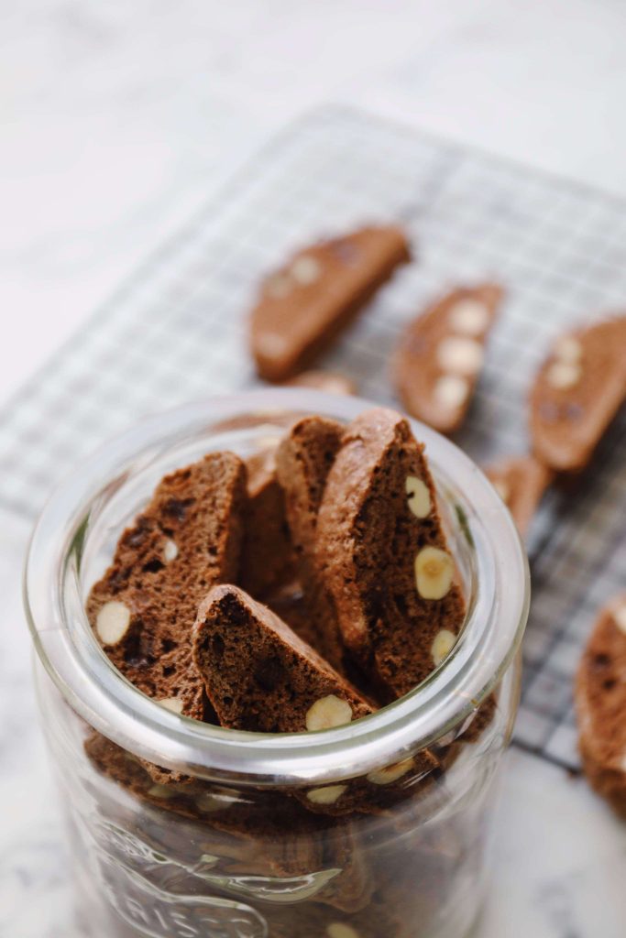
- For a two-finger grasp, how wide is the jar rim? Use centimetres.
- 11 cm
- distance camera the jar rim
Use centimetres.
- 37 cm
